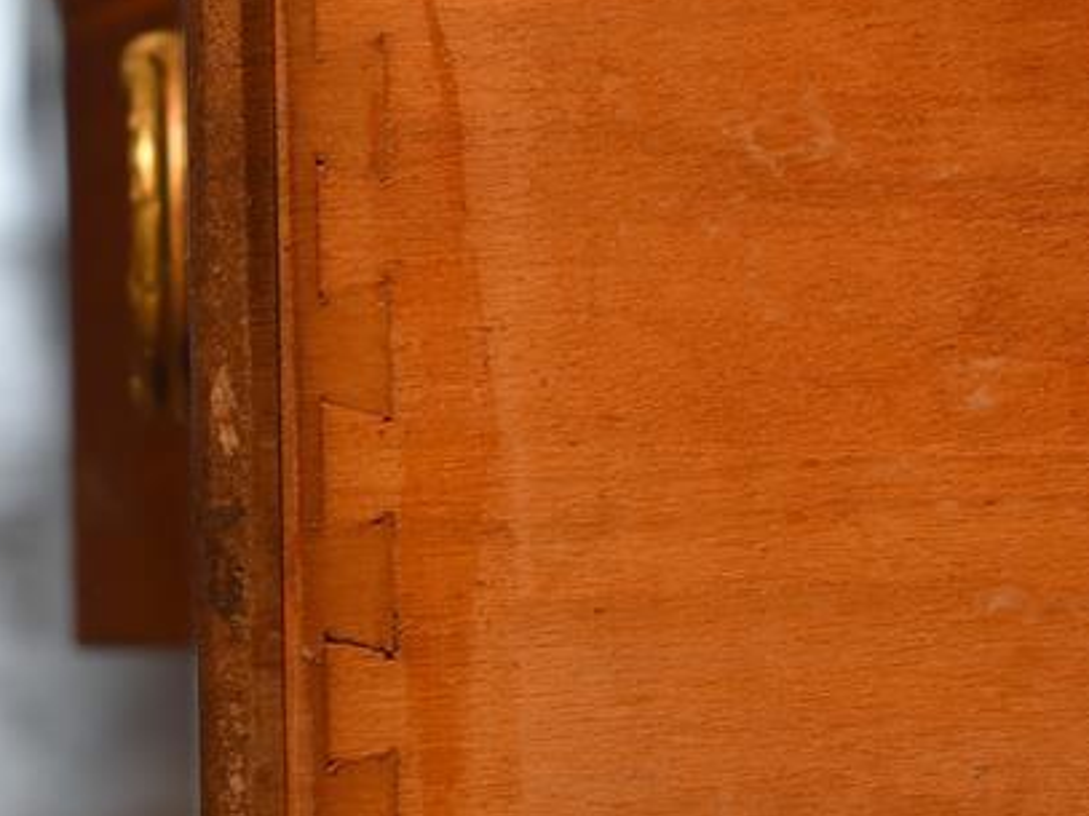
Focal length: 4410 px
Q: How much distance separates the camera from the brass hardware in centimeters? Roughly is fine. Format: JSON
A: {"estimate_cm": 63}
